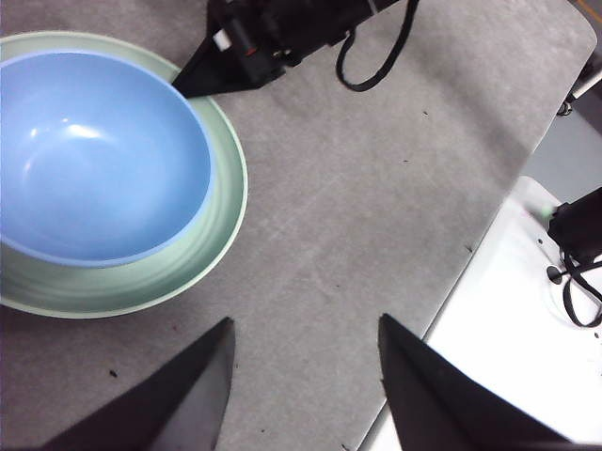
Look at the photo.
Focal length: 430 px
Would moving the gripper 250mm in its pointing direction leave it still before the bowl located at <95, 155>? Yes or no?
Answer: no
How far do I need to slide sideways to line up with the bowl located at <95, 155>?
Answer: left 6in
